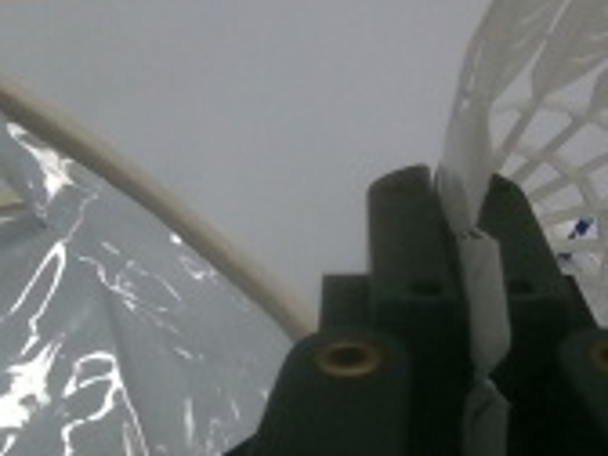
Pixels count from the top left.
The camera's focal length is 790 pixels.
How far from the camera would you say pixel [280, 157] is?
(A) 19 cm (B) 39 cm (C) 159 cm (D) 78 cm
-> (B)
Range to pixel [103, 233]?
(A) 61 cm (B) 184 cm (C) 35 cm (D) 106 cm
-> (C)
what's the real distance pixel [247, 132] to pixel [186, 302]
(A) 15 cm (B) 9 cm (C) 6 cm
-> (B)
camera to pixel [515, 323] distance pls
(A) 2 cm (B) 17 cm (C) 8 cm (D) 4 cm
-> (C)
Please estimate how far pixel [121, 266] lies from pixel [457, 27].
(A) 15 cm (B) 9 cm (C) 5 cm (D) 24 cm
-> (D)
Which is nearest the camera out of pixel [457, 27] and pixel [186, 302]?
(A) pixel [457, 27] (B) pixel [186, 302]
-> (B)
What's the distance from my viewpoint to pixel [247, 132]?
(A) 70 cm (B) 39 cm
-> (B)
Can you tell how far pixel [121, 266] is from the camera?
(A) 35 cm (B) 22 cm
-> (A)
